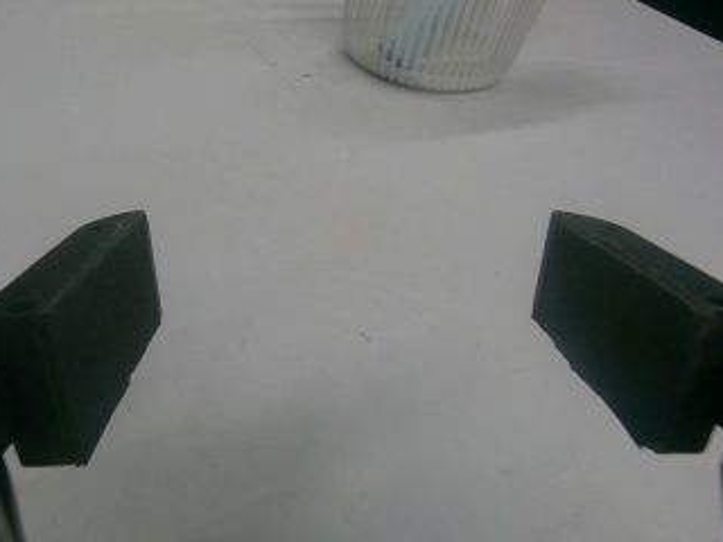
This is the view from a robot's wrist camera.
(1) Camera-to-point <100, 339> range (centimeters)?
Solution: 7.5 centimeters
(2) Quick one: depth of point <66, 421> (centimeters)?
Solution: 6.6 centimeters
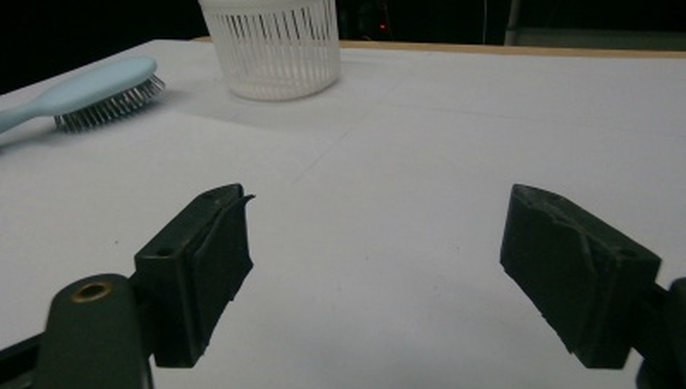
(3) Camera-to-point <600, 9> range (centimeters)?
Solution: 139.4 centimeters
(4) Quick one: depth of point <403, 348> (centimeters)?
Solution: 14.8 centimeters
